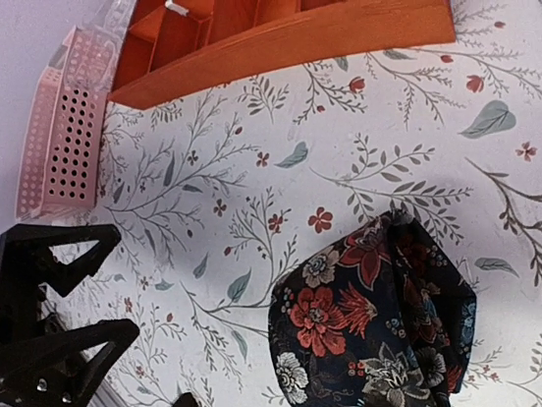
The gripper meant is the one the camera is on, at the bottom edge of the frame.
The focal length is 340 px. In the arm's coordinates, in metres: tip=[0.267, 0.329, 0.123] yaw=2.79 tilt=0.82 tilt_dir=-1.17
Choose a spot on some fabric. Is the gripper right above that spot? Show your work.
Fabric: at (374, 315)
Where the gripper would land: (349, 367)
Gap right in the image ≈ 0.013 m
Gap up in the image ≈ 0.023 m
Image right, in the arm's axes = (cos(yaw), sin(yaw)) = (cos(2.79), sin(2.79)) = (-0.939, 0.344)
Image up, in the arm's axes = (-sin(yaw), cos(yaw)) = (-0.344, -0.939)
Move = gap right × image right + gap up × image up = 0.013 × (-0.939, 0.344) + 0.023 × (-0.344, -0.939) = (-0.020, -0.017) m
Goal = tip + move = (0.267, 0.329) + (-0.020, -0.017) = (0.247, 0.312) m
Distance to move = √((-0.020)² + (-0.017)²) = 0.026 m
Lined up (within 0.02 m)? 0.026 ≥ 0.02, so no
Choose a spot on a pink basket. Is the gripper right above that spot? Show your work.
Pink basket: at (62, 146)
Where the gripper would land: (349, 367)
Gap right in the image ≈ -0.380 m
Gap up in the image ≈ 0.209 m
Image right, in the arm's axes = (cos(yaw), sin(yaw)) = (cos(2.79), sin(2.79)) = (-0.939, 0.344)
Image up, in the arm's axes = (-sin(yaw), cos(yaw)) = (-0.344, -0.939)
Move = gap right × image right + gap up × image up = -0.380 × (-0.939, 0.344) + 0.209 × (-0.344, -0.939) = (0.285, -0.327) m
Goal = tip + move = (0.267, 0.329) + (0.285, -0.327) = (0.552, 0.002) m
Distance to move = √(0.285² + (-0.327)²) = 0.434 m
Lined up (within 0.02 m)? 0.434 ≥ 0.02, so no
